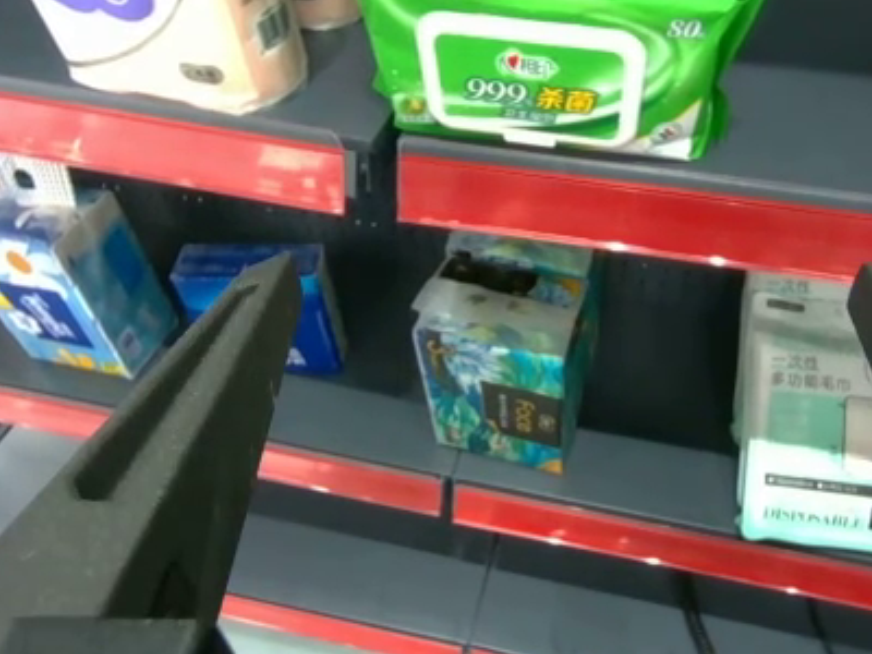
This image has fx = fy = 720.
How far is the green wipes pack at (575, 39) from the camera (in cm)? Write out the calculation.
Actual size ≈ 18.6 cm
Edges: (369, 28), (737, 48)
Size in the image = √((737 - 369)² + (48 - 28)²) = 369 px
Depth = focal length × actual size / size in the image = 720 × 18.6 / 369 = 36.3 cm
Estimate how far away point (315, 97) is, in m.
0.437
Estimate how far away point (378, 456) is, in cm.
70.1
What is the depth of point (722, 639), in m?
0.931
